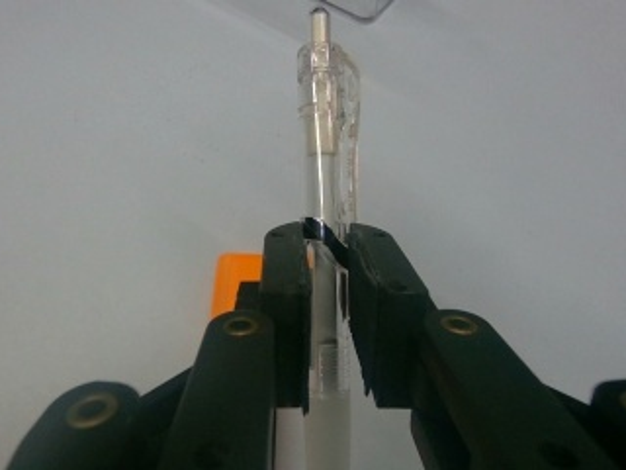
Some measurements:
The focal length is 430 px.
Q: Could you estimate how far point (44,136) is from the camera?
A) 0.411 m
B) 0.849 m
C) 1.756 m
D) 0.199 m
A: D)
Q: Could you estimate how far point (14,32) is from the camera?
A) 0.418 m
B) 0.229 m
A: B)
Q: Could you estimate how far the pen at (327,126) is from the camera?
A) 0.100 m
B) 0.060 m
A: A)
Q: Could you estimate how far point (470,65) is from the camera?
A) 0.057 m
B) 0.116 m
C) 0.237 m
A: C)
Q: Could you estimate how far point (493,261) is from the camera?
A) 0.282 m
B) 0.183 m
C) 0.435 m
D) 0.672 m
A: B)
